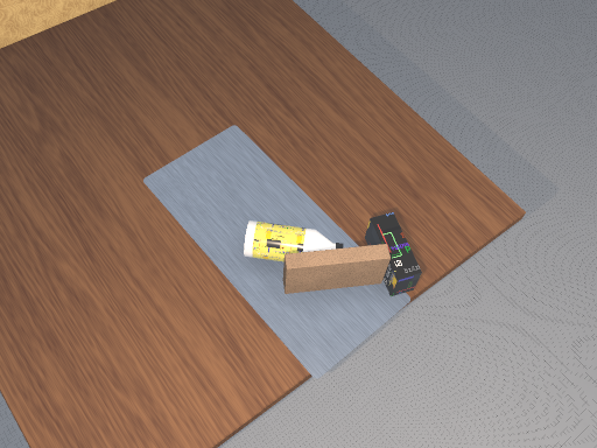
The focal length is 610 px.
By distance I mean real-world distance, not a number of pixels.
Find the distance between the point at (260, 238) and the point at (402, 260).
10 inches
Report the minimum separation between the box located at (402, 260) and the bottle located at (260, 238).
2 inches
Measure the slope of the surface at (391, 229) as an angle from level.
0 deg
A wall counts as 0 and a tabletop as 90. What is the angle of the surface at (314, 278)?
0 deg
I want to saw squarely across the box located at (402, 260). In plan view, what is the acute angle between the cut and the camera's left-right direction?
23 deg
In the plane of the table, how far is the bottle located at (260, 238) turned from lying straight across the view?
8 deg
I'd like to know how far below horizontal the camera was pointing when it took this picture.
58 deg
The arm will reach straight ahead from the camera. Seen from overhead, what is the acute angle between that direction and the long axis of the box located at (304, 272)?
77 deg
